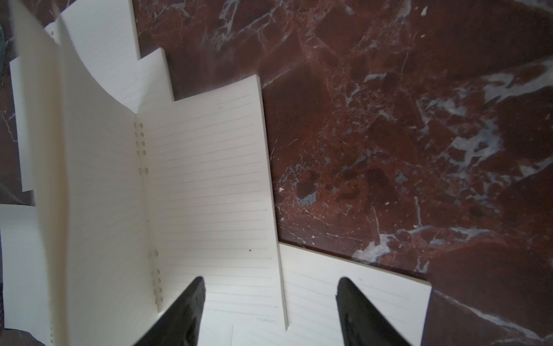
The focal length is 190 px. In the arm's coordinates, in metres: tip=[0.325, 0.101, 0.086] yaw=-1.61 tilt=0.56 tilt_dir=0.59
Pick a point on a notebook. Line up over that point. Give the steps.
Notebook: at (154, 192)
Spot straight below the gripper: (303, 234)
Offset right in the picture ~ -0.171 m
Offset up in the picture ~ 0.027 m
Picture right, in the arm's axes = (cos(yaw), sin(yaw)) = (cos(-1.61), sin(-1.61)) = (-0.039, -0.999)
Picture up, in the arm's axes = (-sin(yaw), cos(yaw)) = (0.999, -0.039)
Move = offset right * picture right + offset up * picture up = -0.171 * (-0.039, -0.999) + 0.027 * (0.999, -0.039) = (0.034, 0.170) m
New position = tip + move = (0.325, 0.101) + (0.034, 0.170) = (0.359, 0.271) m
Length of the move = sqrt(0.034**2 + 0.170**2) = 0.173 m
Lined up before moving (within 0.02 m)? 0.173 >= 0.02, so no
